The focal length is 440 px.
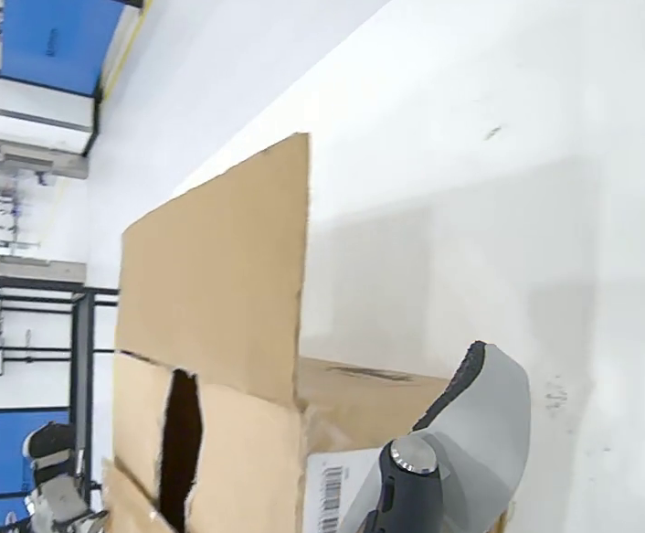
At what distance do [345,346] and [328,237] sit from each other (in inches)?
4.14

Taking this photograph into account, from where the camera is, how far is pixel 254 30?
6.910 ft

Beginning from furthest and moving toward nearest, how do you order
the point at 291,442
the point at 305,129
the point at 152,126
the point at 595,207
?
the point at 152,126
the point at 305,129
the point at 595,207
the point at 291,442

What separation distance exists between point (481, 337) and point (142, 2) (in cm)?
399.1

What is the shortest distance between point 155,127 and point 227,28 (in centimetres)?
109.1

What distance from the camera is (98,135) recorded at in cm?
458.2

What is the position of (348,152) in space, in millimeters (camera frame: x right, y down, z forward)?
(18, -103, 426)

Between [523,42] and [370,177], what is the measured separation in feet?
0.452

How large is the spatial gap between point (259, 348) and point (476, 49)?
0.254 meters

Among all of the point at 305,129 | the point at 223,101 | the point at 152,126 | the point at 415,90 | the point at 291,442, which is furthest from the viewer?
the point at 152,126

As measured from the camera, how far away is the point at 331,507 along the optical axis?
206mm

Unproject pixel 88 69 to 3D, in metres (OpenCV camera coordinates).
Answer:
(-2.182, -1.877, 3.909)

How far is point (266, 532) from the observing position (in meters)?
0.211

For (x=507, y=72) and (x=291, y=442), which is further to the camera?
(x=507, y=72)

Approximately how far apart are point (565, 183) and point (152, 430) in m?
0.334

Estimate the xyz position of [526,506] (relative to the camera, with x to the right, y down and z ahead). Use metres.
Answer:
(0.120, 0.141, 0.273)

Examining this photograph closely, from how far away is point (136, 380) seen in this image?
374mm

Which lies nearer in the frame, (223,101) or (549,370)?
(549,370)

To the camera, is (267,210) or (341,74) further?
(341,74)

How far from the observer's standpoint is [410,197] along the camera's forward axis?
36.6cm

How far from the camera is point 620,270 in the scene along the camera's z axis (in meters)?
0.257

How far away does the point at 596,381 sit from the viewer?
258 millimetres

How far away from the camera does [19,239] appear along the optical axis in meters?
4.852
